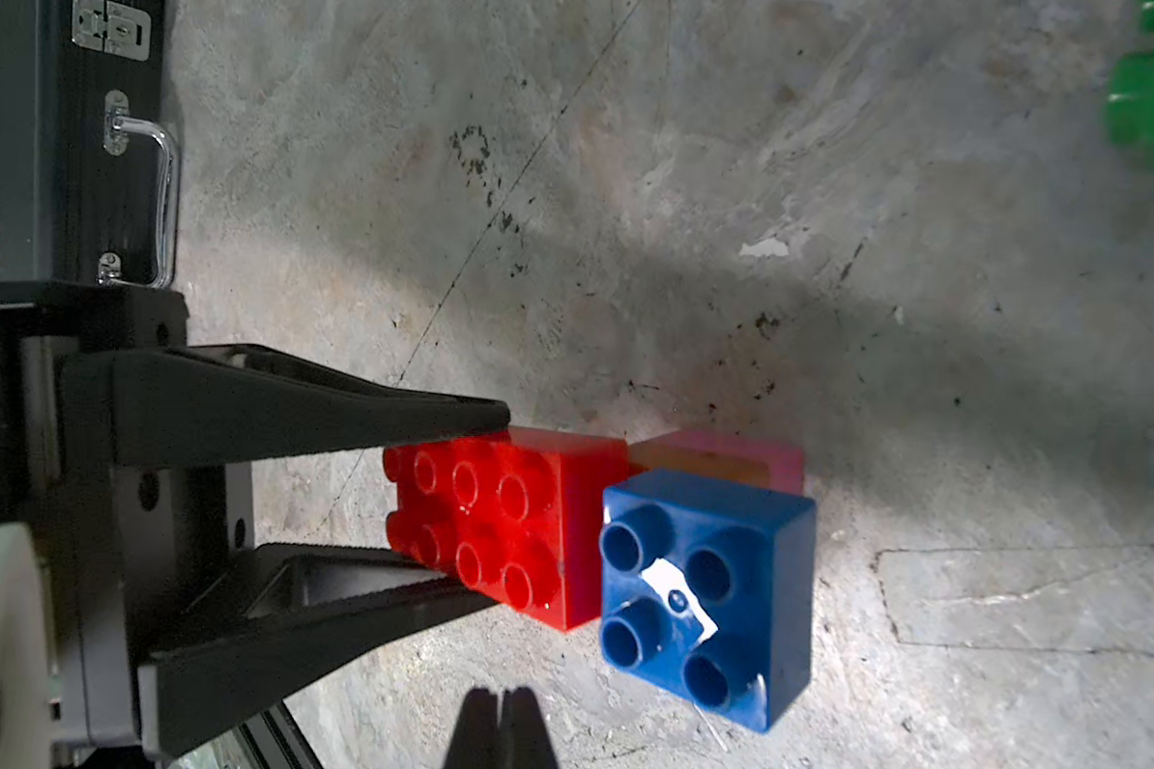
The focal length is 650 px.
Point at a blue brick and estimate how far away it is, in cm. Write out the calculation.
Pixel: (709, 545)
Endpoints: (603, 596), (811, 605)
Span in the image = sqrt((811 - 603)^2 + (605 - 596)^2) = 208 px
True span ≈ 3.3 cm
Depth = focal length * true span / span in the image = 650 * 3.3 / 208 = 10.3 cm
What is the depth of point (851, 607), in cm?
14.6
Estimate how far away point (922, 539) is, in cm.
13.6
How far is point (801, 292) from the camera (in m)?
0.151
